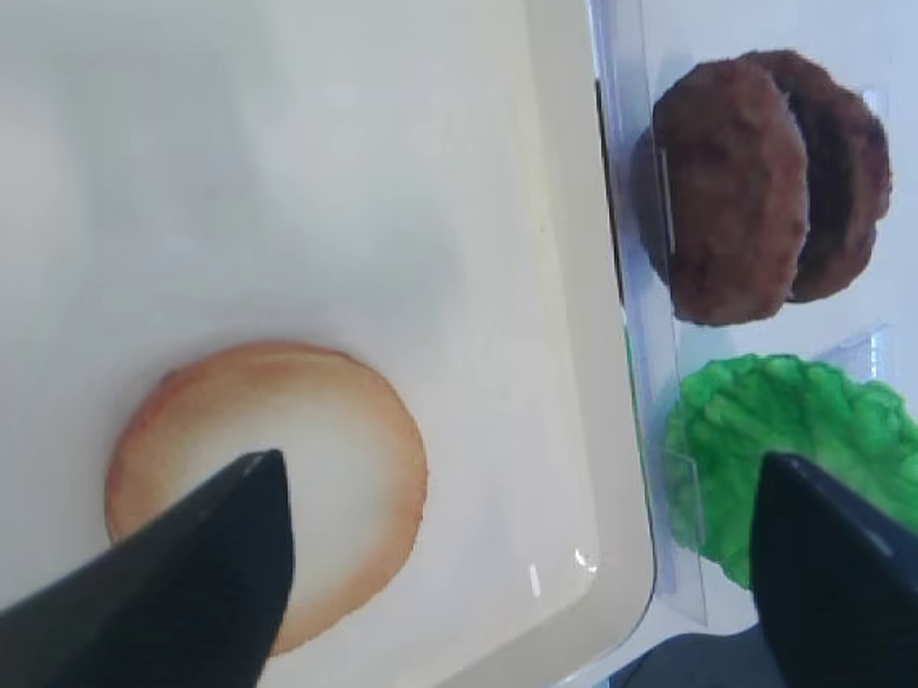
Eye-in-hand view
Prompt: You're trying to reach the white tray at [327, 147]. Move left or right?
Response: left

Prompt: Point the gripper at the white tray: going by the camera picture, up or down?
Response: up

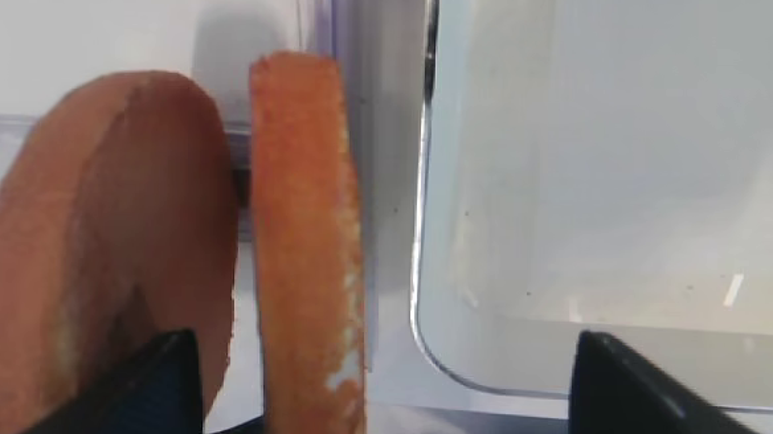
Prompt: You're trying to reach the white tray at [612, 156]. Move left or right?
Response: right

Prompt: Point the gripper at the white tray: going by the camera picture, up or down?
Response: up

